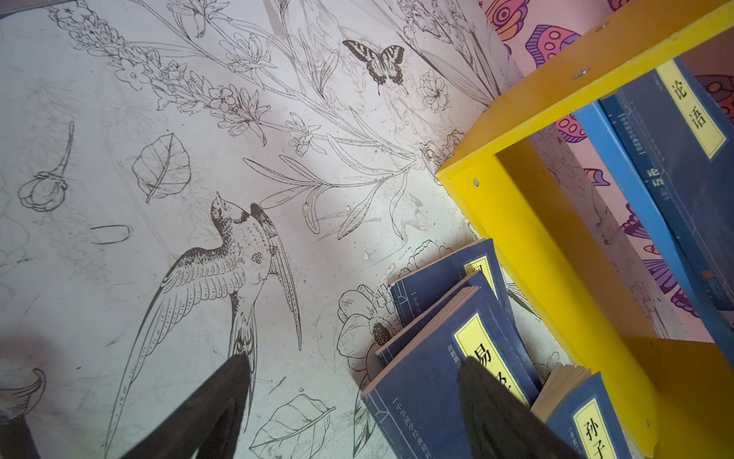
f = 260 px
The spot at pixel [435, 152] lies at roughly 12.4 inches from the camera.
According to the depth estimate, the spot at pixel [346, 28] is 11.5 inches from the camera.
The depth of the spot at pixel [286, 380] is 7.2 inches.
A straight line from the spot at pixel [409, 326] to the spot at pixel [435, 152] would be 7.7 inches long.
